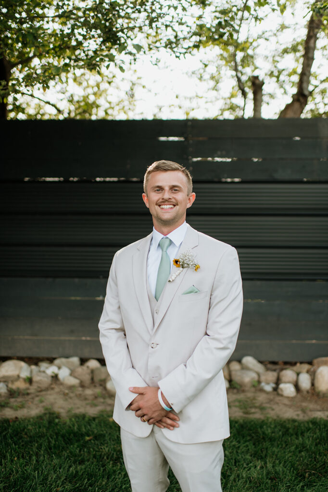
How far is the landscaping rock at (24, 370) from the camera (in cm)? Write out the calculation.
Opposite edges: (25, 363), (25, 379)
Physical span ≈ 18.3 cm
Apparent span = 379 − 363 = 16 px
Focal length ≈ 400 px
Depth = focal length × physical span / apparent span = 400 × 18.3 / 16 = 457.5 cm
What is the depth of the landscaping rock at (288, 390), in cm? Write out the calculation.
Opposite edges: (277, 390), (296, 390)
Physical span ≈ 20.2 cm
Apparent span = 296 − 277 = 19 px
Depth = focal length × physical span / apparent span = 400 × 20.2 / 19 = 425.3 cm
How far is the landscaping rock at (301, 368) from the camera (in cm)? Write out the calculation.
Opposite edges: (291, 367), (311, 367)
Physical span ≈ 23.0 cm
Apparent span = 311 − 291 = 20 px
Depth = focal length × physical span / apparent span = 400 × 23.0 / 20 = 460.0 cm
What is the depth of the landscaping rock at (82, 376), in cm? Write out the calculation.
Opposite edges: (82, 365), (82, 386)
Physical span ≈ 23.3 cm
Apparent span = 386 − 365 = 21 px
Depth = focal length × physical span / apparent span = 400 × 23.3 / 21 = 443.8 cm
